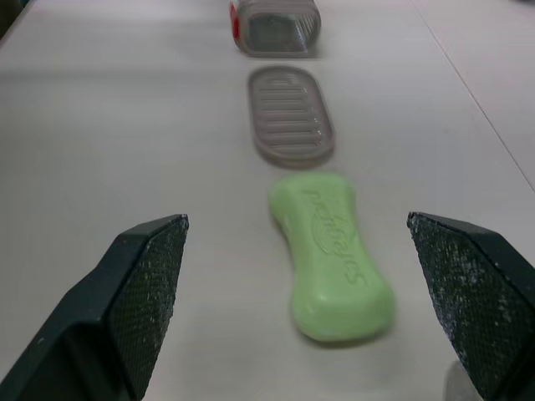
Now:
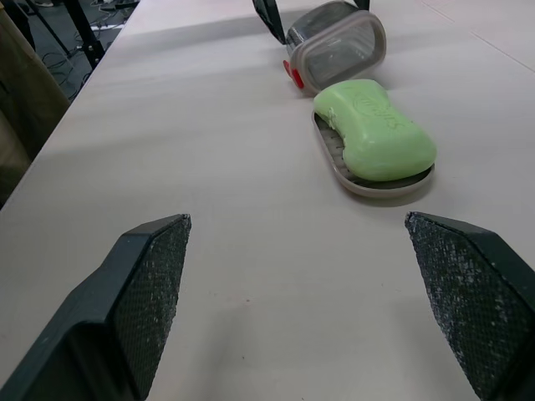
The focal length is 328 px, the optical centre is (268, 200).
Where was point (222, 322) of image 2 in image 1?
hidden
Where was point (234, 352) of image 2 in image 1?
hidden
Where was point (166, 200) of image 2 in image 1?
[96, 145]
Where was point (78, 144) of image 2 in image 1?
[19, 72]
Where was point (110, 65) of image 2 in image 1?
out of view
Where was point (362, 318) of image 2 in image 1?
[226, 264]
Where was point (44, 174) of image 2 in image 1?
out of view
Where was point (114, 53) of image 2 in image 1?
out of view
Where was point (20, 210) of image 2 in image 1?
out of view
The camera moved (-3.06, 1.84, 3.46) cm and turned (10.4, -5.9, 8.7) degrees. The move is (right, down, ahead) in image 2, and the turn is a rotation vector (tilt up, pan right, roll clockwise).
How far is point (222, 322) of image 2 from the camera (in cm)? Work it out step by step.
In image 1: hidden, so can't triangulate
Estimated depth ≈ 11.5 cm
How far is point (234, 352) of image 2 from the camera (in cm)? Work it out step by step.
In image 1: hidden, so can't triangulate
Estimated depth ≈ 10.8 cm
